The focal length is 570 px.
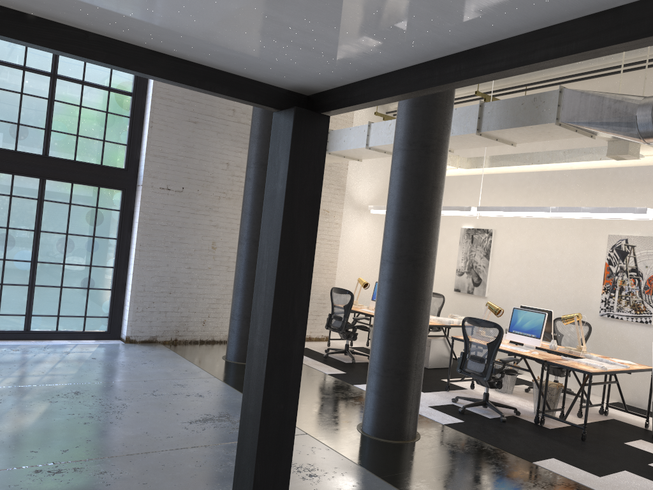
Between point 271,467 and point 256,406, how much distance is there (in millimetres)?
237

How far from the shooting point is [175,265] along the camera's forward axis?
851cm

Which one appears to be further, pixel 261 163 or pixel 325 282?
pixel 325 282

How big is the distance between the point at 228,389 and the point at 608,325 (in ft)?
17.9

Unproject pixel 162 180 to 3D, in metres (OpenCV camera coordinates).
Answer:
(-2.40, -1.07, 8.31)

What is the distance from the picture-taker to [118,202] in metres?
8.28

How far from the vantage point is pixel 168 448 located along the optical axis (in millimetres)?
4416

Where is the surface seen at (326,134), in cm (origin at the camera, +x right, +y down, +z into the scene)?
(0, -45, 213)

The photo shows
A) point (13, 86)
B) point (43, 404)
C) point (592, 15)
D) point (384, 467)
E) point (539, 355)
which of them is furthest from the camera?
point (13, 86)

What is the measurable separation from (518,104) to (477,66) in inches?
162

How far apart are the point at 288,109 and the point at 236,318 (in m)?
5.94

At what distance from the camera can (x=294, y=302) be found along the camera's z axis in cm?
210

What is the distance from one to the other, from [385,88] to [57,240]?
719 centimetres

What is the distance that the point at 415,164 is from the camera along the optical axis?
5166mm

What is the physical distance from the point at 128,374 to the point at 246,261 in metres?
2.13

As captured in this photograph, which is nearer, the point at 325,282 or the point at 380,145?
the point at 380,145

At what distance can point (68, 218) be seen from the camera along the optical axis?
311 inches

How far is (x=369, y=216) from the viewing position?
416 inches

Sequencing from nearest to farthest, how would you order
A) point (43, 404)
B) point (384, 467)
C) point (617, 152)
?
point (384, 467) < point (43, 404) < point (617, 152)

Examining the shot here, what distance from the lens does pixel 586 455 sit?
539 centimetres

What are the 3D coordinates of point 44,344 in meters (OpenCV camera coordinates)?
(-3.74, 1.21, 7.50)

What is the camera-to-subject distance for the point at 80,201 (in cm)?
799

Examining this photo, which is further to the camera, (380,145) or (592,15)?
(380,145)
